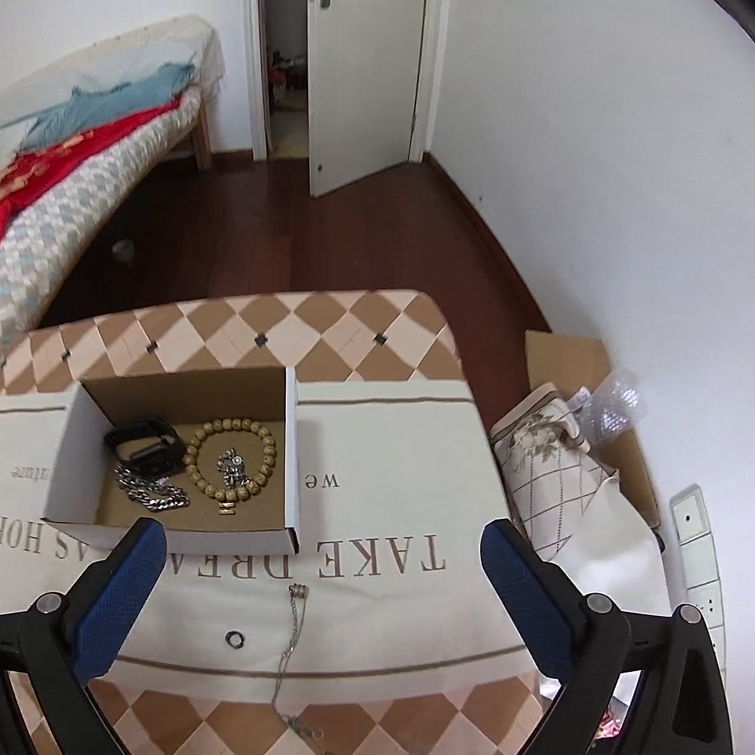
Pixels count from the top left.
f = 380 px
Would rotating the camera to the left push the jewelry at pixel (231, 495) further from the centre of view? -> No
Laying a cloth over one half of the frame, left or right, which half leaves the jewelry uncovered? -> Right
